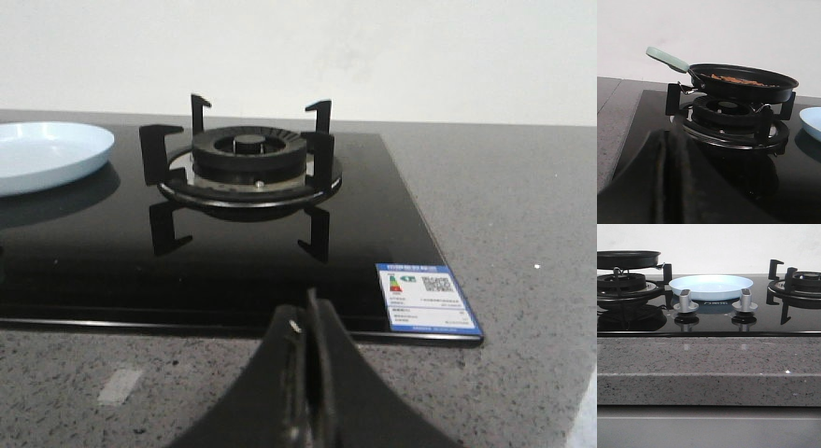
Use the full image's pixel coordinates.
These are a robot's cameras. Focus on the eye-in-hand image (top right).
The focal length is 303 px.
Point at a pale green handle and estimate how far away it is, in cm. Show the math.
Pixel: (667, 59)
Edge pixels: (646, 49), (688, 70)
Size in pixels = sqrt((688 - 646)^2 + (70 - 49)^2) = 47 px
Actual size: about 6.5 cm
Distance from the camera = focal length * actual size / size in pixels = 303 * 6.5 / 47 = 41.9 cm
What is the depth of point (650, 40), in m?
0.731
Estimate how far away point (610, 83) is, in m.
0.709
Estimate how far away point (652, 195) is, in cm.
7.3
